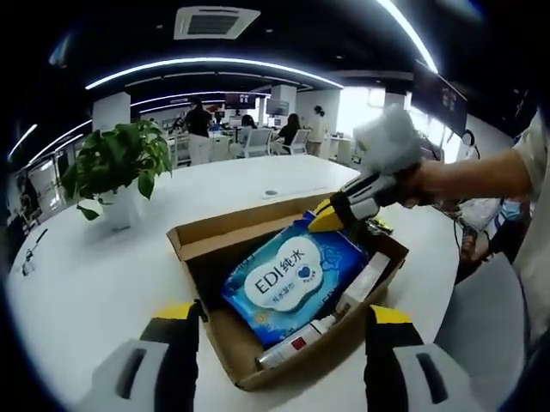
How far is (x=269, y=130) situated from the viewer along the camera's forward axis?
2546 millimetres

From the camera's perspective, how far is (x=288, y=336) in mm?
182

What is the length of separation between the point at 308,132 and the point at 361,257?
10.378 feet

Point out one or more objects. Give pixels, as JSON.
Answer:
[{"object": "white round desk", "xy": [94, 275]}, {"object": "white pot", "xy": [121, 211]}]

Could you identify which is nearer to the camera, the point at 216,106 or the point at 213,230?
the point at 213,230

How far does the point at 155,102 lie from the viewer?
3.86 meters

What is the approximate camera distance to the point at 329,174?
87.3cm

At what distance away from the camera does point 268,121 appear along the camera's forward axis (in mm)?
3328

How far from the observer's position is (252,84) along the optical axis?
4802 mm

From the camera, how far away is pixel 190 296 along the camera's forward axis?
0.24 meters

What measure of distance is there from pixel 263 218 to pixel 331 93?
19.620ft

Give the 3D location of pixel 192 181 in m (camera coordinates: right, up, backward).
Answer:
(-0.390, 0.180, -0.685)

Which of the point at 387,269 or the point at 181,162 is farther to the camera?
the point at 181,162

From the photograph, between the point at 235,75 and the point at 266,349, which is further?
the point at 235,75

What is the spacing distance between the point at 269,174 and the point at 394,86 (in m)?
4.93

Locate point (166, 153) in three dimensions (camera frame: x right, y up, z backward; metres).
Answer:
(-0.333, 0.201, -0.406)

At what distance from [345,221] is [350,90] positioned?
5.78m

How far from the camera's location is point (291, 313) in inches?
7.81
